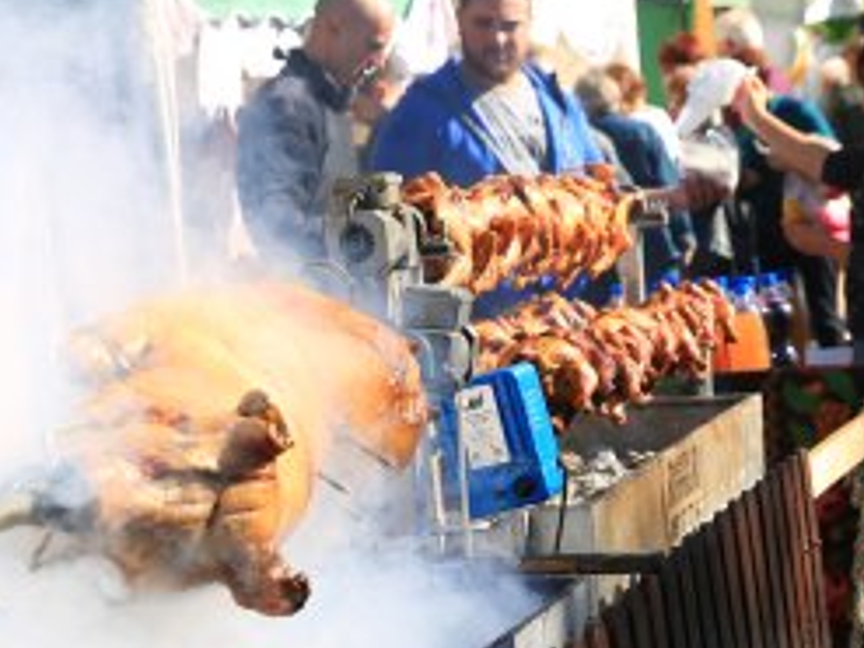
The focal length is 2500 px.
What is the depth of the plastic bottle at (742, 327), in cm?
823.4
